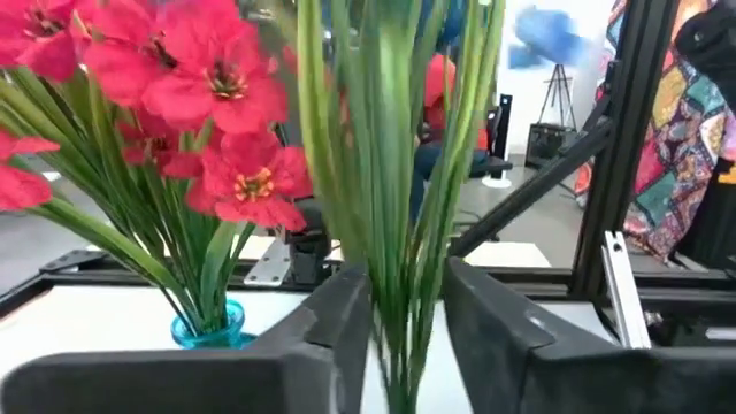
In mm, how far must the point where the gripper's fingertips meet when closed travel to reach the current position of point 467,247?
361

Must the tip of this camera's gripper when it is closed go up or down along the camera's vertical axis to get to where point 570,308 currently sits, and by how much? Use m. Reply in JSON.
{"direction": "down", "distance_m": 0.102}

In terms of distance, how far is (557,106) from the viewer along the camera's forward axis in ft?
13.94

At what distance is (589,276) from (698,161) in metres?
2.35

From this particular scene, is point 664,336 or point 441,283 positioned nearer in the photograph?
point 441,283

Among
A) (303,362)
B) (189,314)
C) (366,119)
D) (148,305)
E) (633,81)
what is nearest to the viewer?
(303,362)

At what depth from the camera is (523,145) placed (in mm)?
4356

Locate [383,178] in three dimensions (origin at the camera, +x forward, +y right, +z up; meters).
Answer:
(0.097, 0.003, 0.008)

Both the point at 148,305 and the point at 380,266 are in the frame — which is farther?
the point at 148,305

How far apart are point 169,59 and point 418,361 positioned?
110 mm

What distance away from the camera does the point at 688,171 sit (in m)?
2.20

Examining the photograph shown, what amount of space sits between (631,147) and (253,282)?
47.6 centimetres

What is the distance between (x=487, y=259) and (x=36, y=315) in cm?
59.2

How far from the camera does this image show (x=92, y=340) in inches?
15.83

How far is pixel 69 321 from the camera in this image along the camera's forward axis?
433 mm

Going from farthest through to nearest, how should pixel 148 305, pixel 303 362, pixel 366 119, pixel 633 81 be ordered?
pixel 148 305
pixel 633 81
pixel 366 119
pixel 303 362

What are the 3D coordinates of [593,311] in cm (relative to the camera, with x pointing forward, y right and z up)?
(45.3, 27.3, -12.3)

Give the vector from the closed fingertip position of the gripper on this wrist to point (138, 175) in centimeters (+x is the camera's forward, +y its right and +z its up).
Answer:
(4.0, -10.4, 3.3)

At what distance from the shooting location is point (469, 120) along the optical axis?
3.63 inches

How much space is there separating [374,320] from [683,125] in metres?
2.92

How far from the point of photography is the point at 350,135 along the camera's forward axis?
98 millimetres

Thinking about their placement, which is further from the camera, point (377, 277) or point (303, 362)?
point (377, 277)

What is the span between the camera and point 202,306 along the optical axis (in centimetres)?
21.1

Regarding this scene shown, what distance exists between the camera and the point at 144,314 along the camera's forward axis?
0.44m

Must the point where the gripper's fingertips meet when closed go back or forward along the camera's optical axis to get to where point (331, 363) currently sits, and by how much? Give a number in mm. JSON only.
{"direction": "back", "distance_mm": 54}

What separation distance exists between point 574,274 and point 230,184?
48.1 centimetres

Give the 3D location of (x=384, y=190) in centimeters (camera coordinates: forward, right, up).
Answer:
(9.7, 0.3, 0.5)
